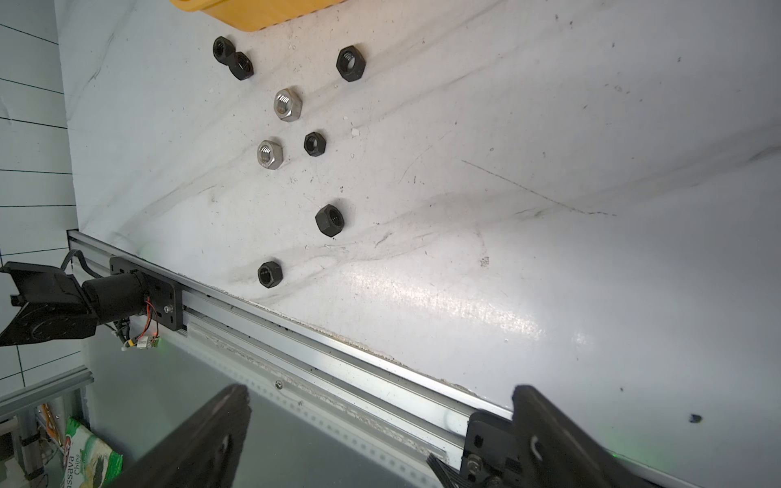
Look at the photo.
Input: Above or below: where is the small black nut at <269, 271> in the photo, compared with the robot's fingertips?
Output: above
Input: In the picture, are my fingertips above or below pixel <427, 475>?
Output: above
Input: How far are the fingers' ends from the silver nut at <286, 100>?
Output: 10.2 inches
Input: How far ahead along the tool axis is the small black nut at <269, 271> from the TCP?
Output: 7.5 inches
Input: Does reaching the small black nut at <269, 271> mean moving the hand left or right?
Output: left
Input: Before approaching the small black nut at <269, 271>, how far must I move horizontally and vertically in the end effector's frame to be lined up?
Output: left by 4.8 inches / down by 2.7 inches
